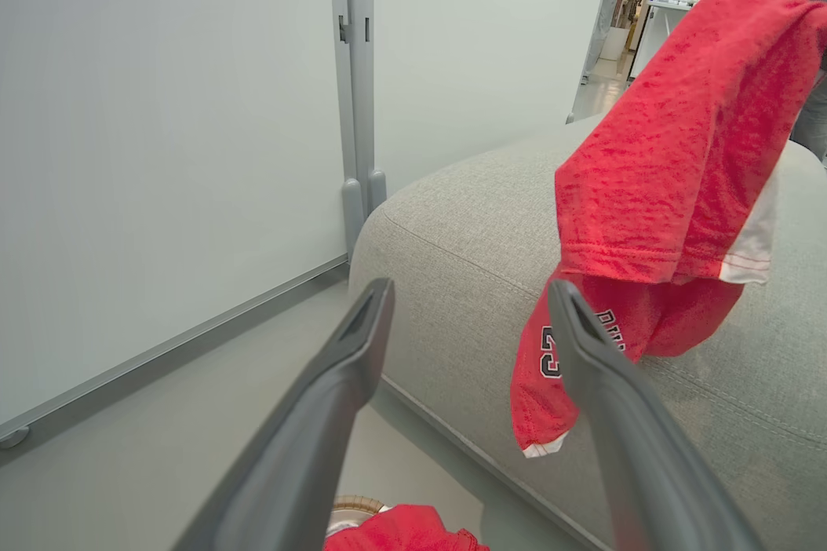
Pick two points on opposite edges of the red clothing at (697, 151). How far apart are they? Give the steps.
Actual size ≈ 11.0 cm
Edges: (625, 91), (774, 215)
Size in the image = √((774 - 625)² + (215 - 91)²) = 194 px
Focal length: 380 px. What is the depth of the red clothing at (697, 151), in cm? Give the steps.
Distance from the camera = focal length × actual size / size in the image = 380 × 11.0 / 194 = 21.5 cm
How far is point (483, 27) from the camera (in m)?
0.835
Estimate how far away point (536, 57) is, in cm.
106.5
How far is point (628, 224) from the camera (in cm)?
21.2
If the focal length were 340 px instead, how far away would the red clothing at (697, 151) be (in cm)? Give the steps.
Distance from the camera = focal length × actual size / size in the image = 340 × 11.0 / 194 = 19.3 cm
